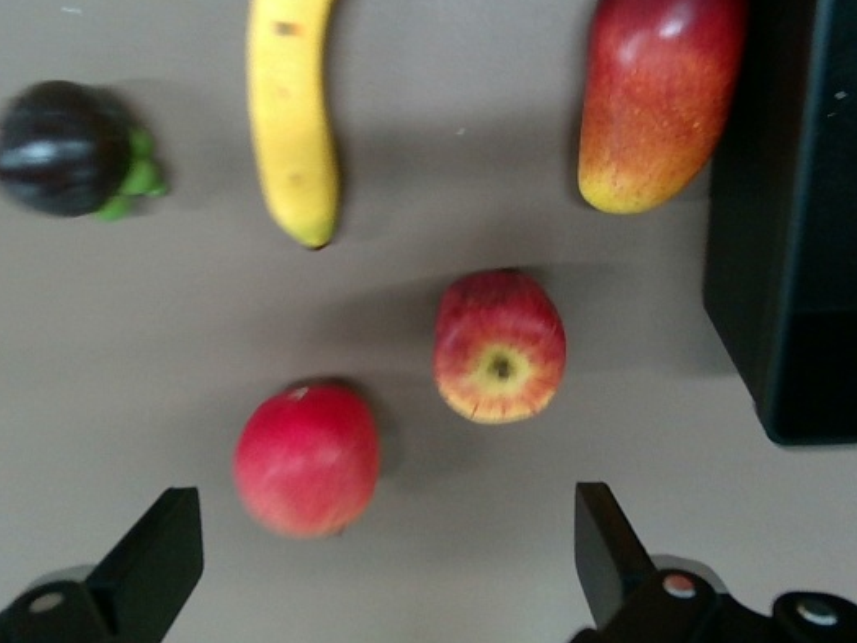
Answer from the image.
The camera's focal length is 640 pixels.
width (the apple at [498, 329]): 61 mm
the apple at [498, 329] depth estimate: 291 mm
